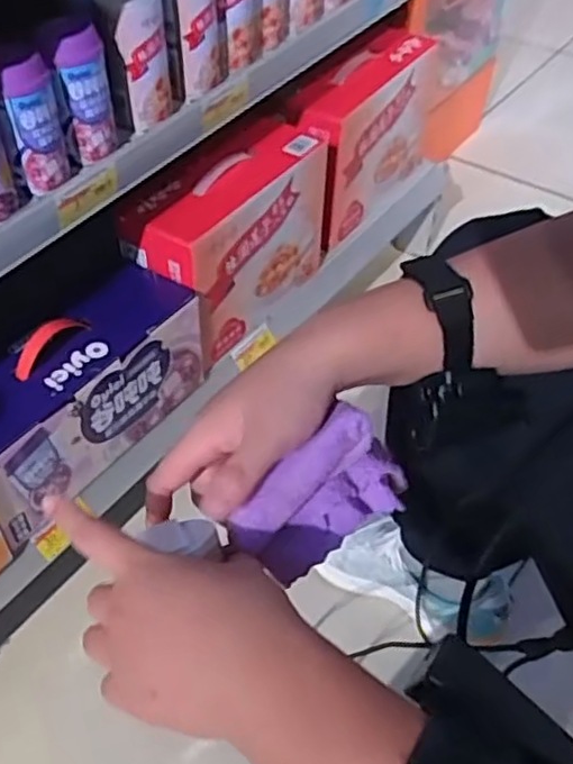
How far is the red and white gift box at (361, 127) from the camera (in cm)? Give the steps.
Opposite edges: (429, 37), (324, 252)
Actual size ≈ 34.7 cm
Size in pixels = sqrt((429 - 324)^2 + (252 - 37)^2) = 239 px
Focal length ≈ 730 px
Depth = focal length * actual size / size in pixels = 730 * 34.7 / 239 = 106.0 cm
